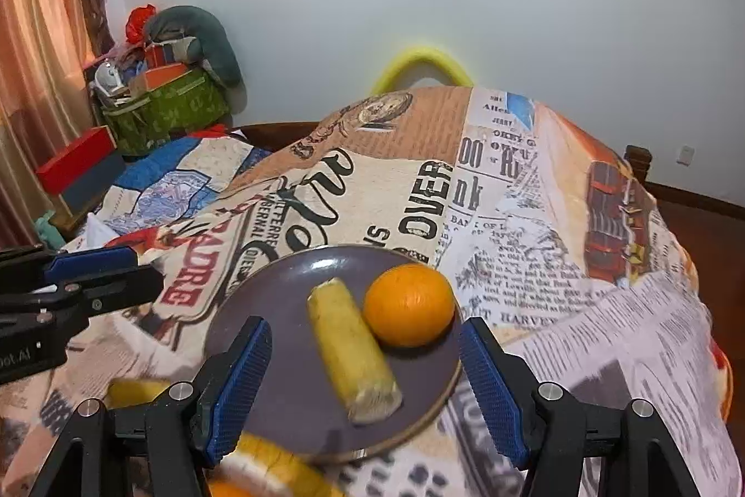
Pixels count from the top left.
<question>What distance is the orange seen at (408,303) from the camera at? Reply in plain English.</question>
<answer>Roughly 8.4 in.</answer>
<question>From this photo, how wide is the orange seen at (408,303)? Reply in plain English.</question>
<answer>I'd estimate 2.3 in.</answer>
